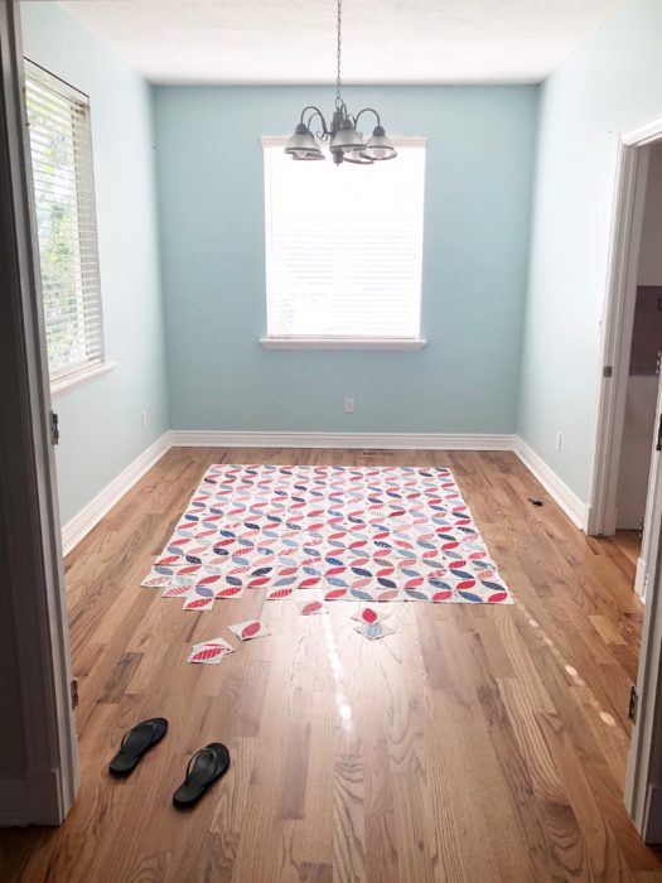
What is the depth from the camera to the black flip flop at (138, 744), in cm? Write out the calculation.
Edges: (163, 717), (109, 774)
Actual span parallel to the image plane ≈ 23.3 cm
Span in the image = √((163 − 109)² + (774 − 717)²) = 79 px
Focal length ≈ 760 px
Depth = focal length × actual span ÷ span in the image = 760 × 23.3 ÷ 79 = 224.2 cm
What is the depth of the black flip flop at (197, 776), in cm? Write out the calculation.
Edges: (226, 746), (172, 804)
Actual span parallel to the image plane ≈ 22.2 cm
Span in the image = √((226 − 172)² + (804 − 746)²) = 79 px
Depth = focal length × actual span ÷ span in the image = 760 × 22.2 ÷ 79 = 213.6 cm
